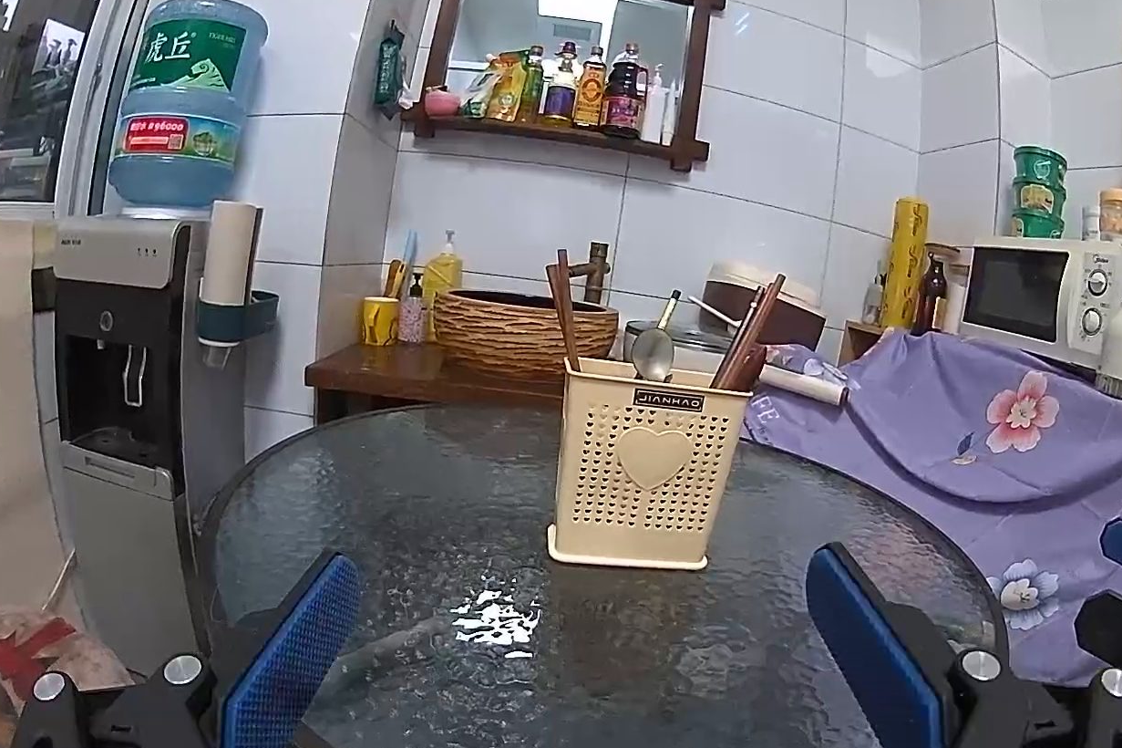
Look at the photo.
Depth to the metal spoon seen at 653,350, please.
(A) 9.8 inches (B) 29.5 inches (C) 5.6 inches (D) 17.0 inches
D
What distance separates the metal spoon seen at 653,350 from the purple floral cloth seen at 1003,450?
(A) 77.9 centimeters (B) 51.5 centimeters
A
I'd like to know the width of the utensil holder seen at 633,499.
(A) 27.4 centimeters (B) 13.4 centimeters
B
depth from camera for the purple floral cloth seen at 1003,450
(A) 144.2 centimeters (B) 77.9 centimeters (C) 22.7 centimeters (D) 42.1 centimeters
B
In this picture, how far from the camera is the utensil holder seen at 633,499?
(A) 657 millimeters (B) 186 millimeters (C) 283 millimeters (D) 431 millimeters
D
